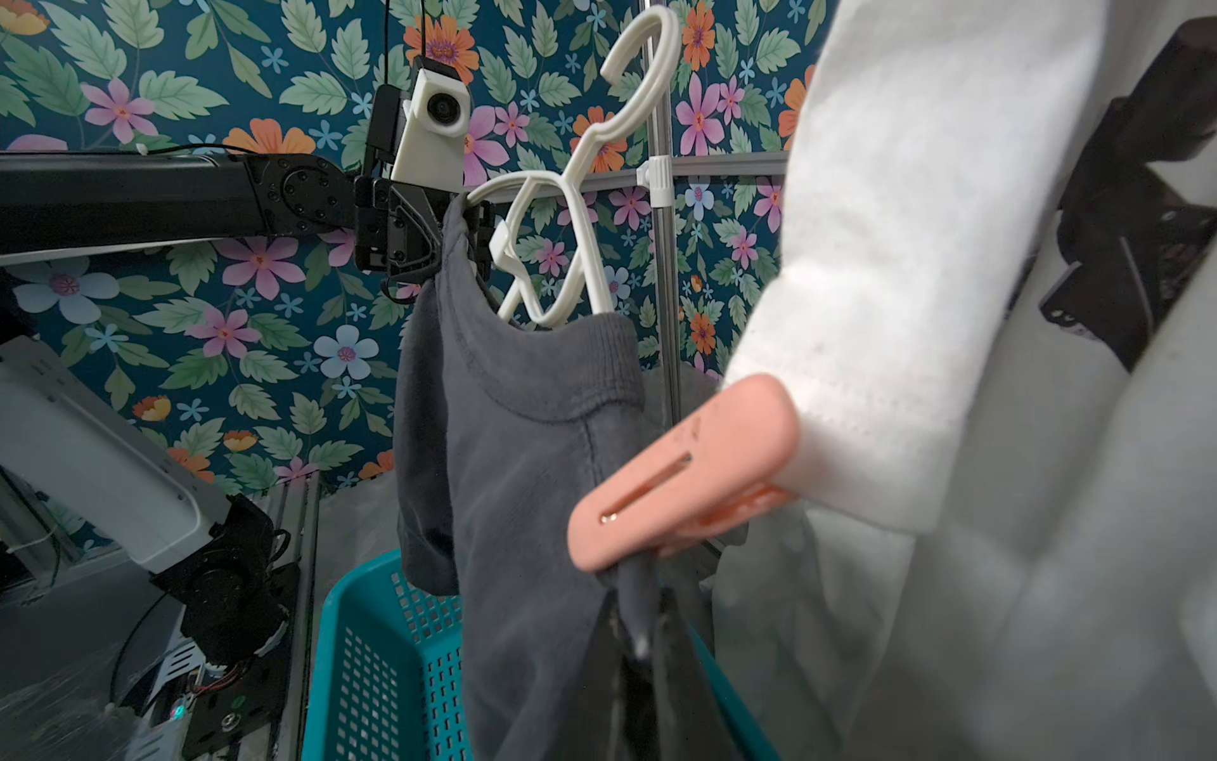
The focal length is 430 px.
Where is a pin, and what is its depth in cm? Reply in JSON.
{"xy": [686, 470], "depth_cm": 7.2}
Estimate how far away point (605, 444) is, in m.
0.112
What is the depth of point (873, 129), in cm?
8.5
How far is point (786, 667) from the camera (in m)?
0.329
